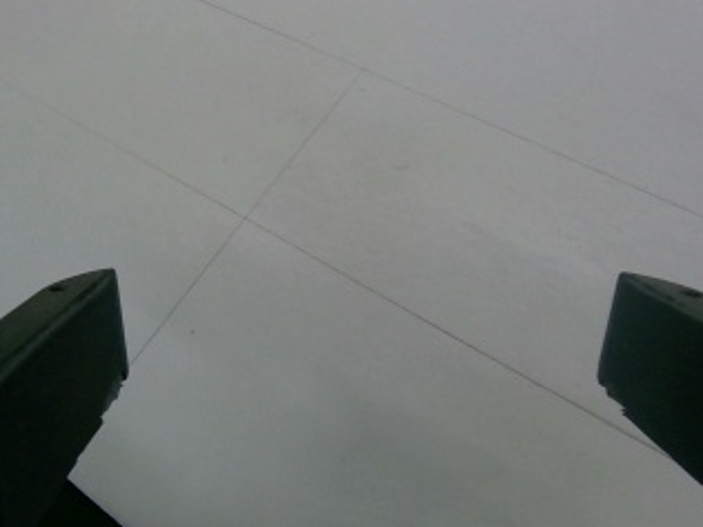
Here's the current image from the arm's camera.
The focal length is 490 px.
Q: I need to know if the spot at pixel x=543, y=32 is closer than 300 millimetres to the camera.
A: Yes
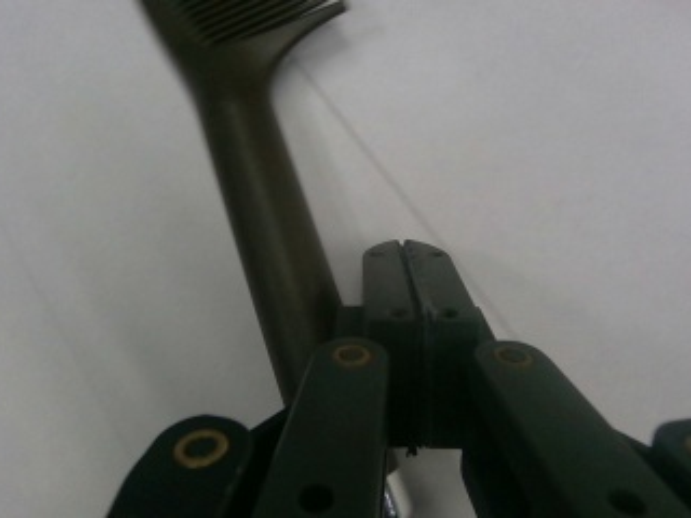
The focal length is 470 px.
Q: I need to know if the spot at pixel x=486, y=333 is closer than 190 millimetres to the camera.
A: Yes
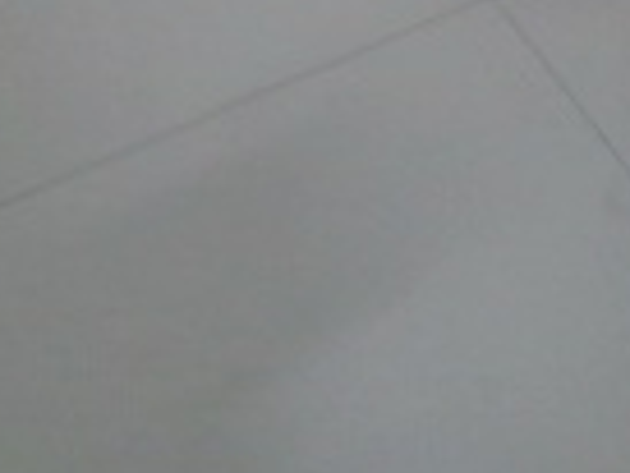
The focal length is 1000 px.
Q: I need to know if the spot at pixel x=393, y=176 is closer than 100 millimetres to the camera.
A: No
